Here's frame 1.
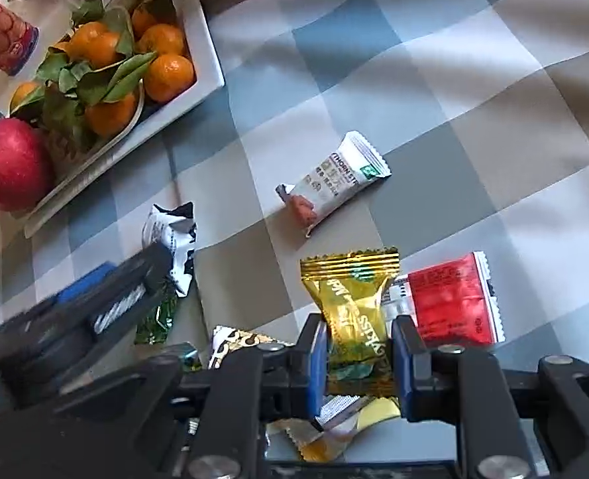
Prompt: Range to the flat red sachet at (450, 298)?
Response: Around 232 mm.

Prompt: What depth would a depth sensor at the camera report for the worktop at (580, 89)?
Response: Around 230 mm.

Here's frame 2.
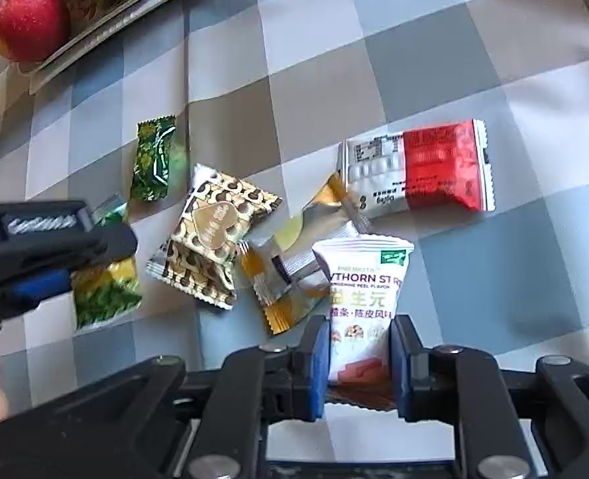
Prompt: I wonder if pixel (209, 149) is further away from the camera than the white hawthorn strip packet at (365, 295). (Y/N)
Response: Y.

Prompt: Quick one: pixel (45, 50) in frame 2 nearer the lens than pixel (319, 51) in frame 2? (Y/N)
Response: N.

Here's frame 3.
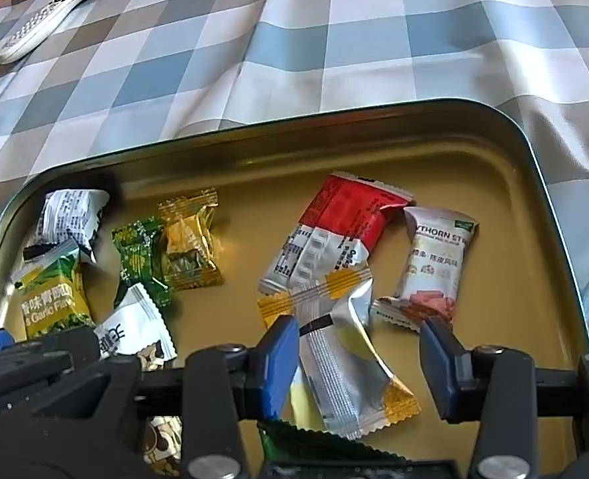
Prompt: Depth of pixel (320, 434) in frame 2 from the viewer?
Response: Around 231 mm.

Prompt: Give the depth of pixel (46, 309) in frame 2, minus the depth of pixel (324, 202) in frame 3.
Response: 101 mm.

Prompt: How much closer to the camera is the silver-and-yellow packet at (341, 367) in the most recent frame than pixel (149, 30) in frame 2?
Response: 169 mm.

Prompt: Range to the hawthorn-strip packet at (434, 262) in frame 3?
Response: Around 206 mm.

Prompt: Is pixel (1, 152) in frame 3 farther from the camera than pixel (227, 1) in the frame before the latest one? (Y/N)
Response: Y.

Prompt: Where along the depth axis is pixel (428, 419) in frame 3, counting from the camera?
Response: Around 183 mm.

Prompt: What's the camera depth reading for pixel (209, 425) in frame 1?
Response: Around 70 mm.

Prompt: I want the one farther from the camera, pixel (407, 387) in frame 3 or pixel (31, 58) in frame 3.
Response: Pixel (31, 58) in frame 3.

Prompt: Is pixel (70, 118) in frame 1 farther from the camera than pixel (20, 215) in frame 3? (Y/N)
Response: Y.

